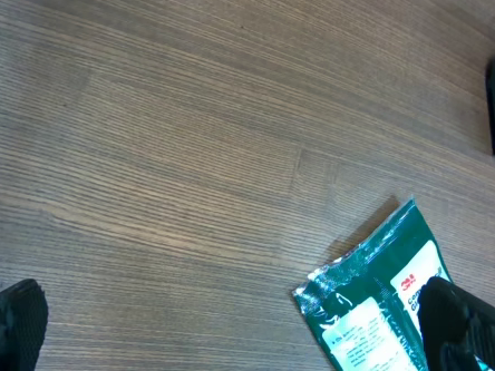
Question: What is the projected distance from the fingertips to the package near (357, 298) along the approach direction in cm?
Answer: Approx. 14.4 centimeters

Question: In this picture, the package near (357, 298) is left of the gripper or right?
Answer: Right

